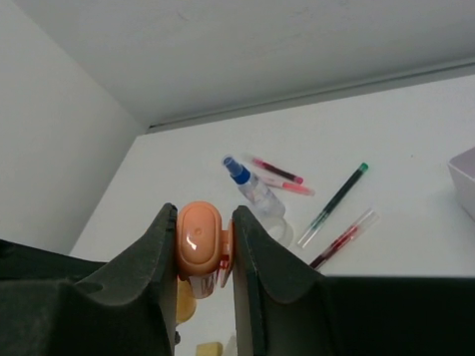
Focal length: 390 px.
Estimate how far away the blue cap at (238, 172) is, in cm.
52.0
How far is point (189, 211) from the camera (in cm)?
12.4
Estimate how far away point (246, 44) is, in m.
0.722
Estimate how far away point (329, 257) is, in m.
0.471
